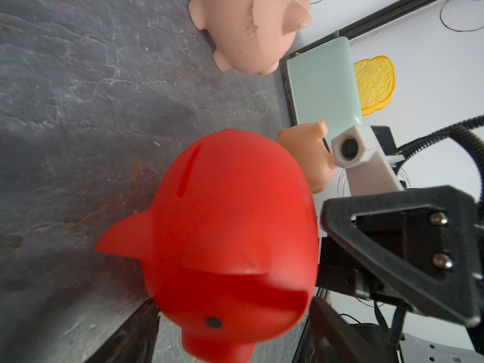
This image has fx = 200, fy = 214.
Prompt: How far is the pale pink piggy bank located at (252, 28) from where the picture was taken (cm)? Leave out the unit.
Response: 20

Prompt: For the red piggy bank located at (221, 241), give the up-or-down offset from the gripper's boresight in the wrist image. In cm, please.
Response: 4 up

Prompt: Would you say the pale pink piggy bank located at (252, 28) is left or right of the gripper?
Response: right

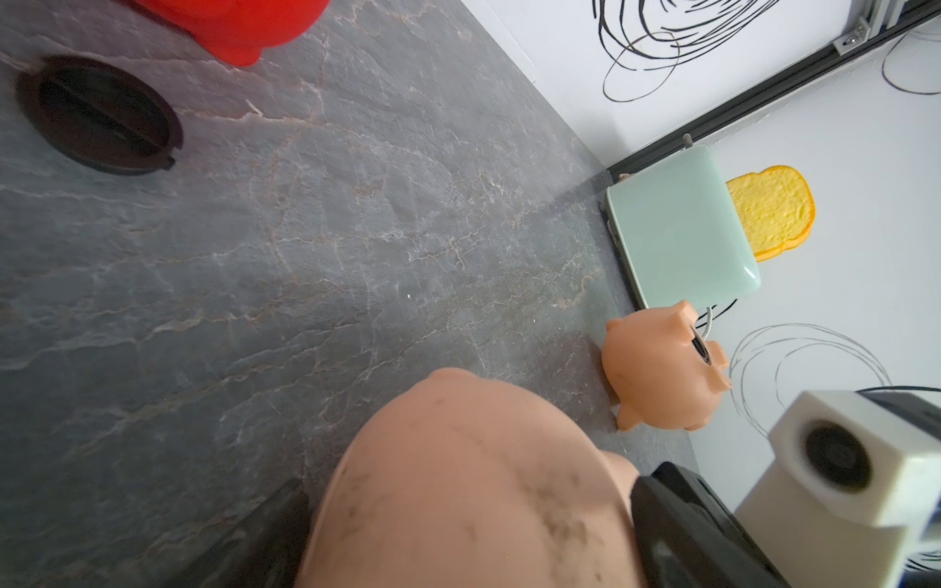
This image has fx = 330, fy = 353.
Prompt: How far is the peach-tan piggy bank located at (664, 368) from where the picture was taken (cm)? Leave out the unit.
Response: 31

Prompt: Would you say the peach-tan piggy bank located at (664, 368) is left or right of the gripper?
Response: right

